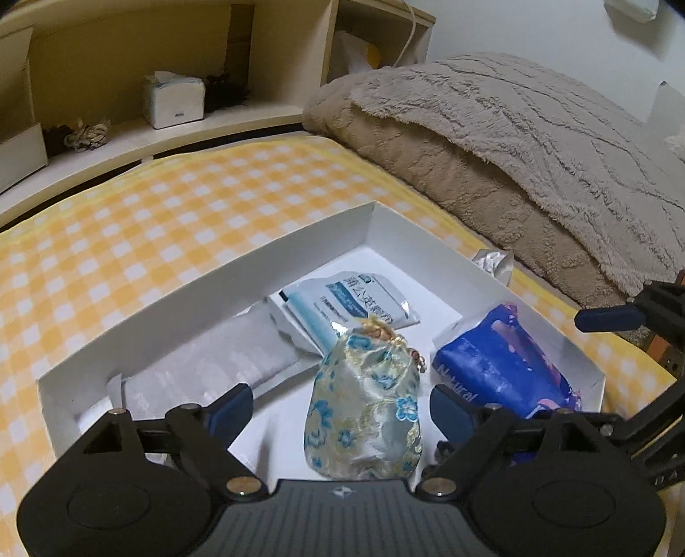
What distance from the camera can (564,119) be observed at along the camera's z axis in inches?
13.82

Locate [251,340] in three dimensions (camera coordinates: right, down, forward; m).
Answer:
(-0.061, 0.040, 0.212)

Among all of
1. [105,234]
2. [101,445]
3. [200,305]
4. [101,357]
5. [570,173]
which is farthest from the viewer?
[570,173]

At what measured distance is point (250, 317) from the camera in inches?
9.19

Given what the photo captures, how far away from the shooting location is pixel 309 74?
0.558 meters

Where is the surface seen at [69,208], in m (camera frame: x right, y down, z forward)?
(-0.332, -0.097, 0.297)

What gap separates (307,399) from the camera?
207mm

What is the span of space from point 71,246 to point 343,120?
43.0 cm

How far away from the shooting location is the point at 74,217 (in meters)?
0.288

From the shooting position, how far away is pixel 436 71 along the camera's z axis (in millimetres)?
408

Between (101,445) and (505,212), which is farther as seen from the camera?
(505,212)

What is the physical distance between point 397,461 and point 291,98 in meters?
0.678

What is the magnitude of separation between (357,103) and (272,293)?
0.350 m

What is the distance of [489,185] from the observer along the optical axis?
15.97 inches

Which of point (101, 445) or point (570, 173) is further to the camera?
point (570, 173)

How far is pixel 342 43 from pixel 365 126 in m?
0.387

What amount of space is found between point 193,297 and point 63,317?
0.136 meters

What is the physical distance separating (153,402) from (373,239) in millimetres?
250

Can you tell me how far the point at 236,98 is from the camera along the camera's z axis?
24.21 inches

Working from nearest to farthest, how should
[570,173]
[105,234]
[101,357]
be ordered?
[101,357]
[105,234]
[570,173]

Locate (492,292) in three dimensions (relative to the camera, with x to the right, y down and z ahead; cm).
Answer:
(13.0, 1.0, 26.7)

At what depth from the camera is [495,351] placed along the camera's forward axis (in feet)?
0.633

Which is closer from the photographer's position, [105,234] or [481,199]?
[105,234]
